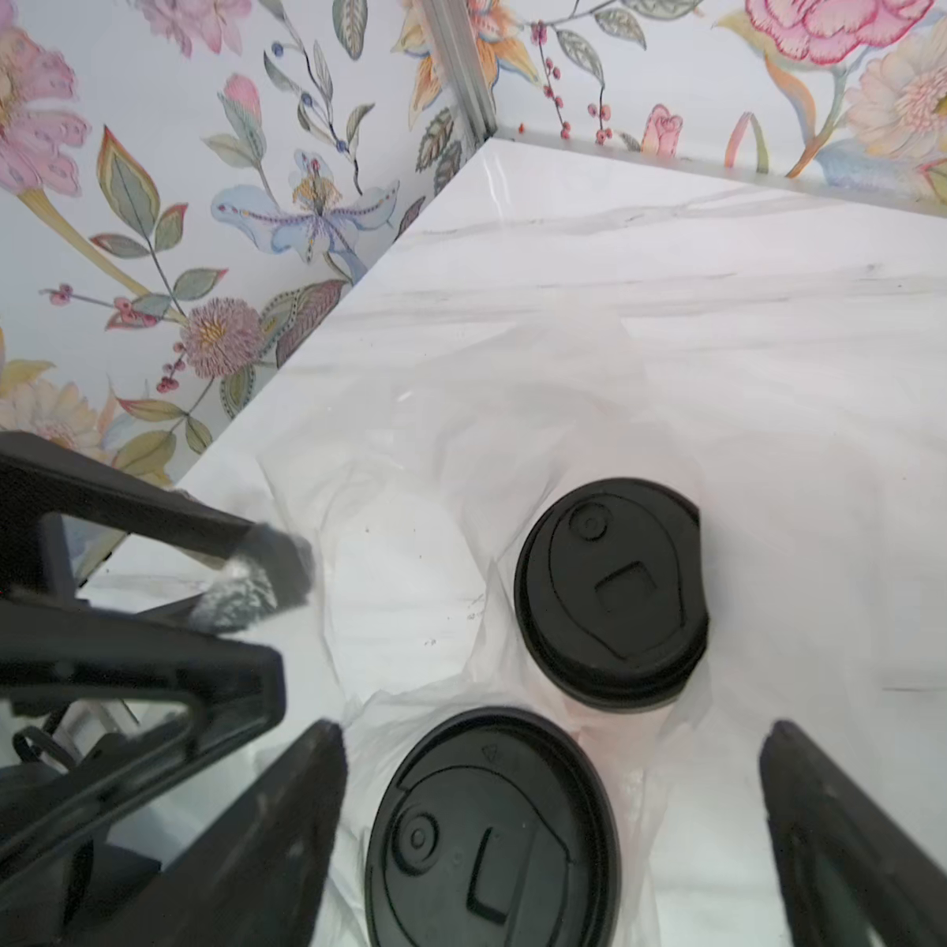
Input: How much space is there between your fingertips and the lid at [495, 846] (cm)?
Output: 10.3 centimetres
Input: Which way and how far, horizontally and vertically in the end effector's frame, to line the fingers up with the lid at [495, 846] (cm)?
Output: left by 1.8 centimetres, then down by 9.4 centimetres
